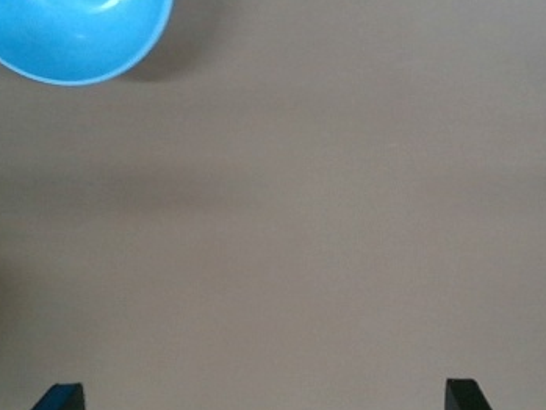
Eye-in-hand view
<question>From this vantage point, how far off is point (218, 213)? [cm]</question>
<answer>47 cm.</answer>
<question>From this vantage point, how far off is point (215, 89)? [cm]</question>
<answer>44 cm.</answer>
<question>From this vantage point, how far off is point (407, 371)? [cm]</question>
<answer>53 cm.</answer>
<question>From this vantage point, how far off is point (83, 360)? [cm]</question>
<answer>52 cm.</answer>
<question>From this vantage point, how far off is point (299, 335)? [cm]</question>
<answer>51 cm.</answer>
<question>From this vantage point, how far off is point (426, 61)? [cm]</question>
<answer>43 cm.</answer>
